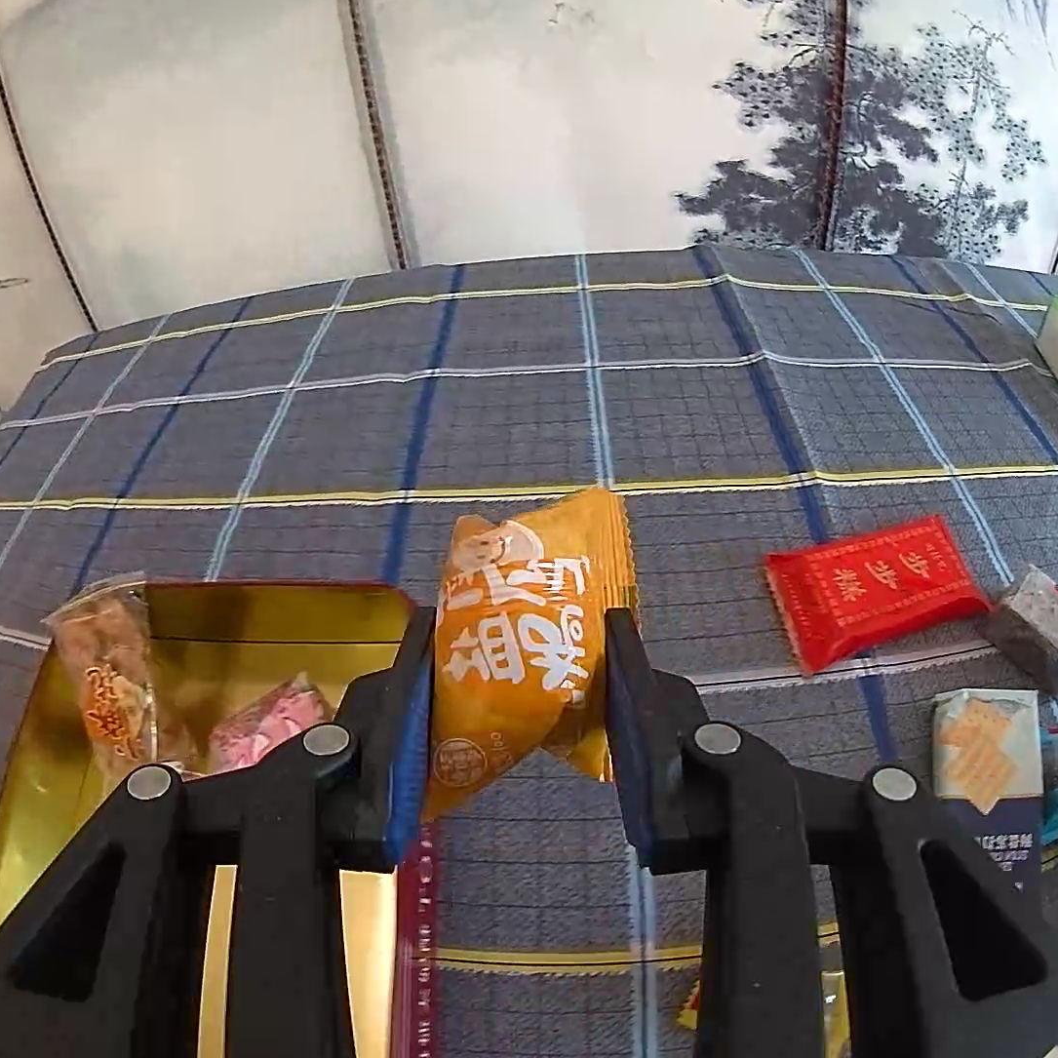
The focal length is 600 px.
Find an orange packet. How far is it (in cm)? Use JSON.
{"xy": [529, 586], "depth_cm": 9.7}
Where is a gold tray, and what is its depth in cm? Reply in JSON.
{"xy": [226, 644], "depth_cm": 25.5}
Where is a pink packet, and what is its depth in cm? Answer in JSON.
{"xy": [292, 705], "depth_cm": 19.8}
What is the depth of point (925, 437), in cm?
31.0
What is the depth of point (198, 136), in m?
0.54
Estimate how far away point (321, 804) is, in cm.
6.3
